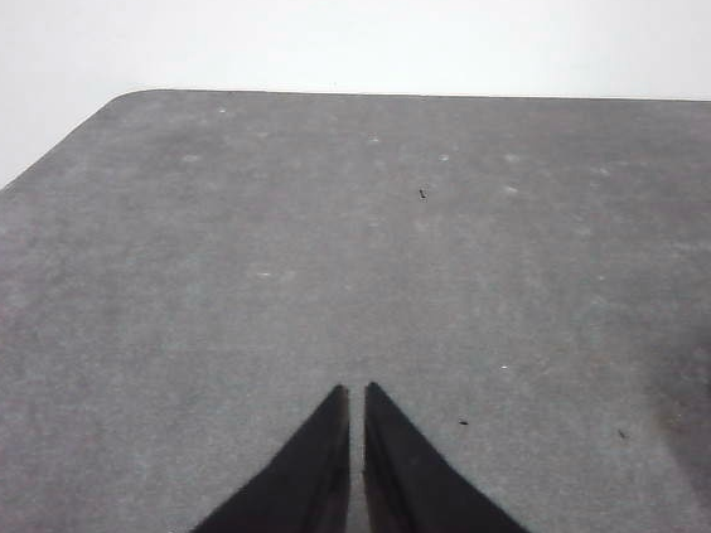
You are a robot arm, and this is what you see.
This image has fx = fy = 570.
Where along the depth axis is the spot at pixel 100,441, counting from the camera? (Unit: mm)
Roughly 260 millimetres.
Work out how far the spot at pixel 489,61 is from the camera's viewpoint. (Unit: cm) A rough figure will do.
The spot at pixel 489,61 sits about 68 centimetres away.
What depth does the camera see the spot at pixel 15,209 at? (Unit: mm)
That's 442 millimetres.
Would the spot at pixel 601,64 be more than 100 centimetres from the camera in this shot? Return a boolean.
false
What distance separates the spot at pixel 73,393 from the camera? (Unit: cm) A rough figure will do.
The depth is 28 centimetres.
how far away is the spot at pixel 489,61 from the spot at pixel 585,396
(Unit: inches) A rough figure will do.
About 20 inches apart.
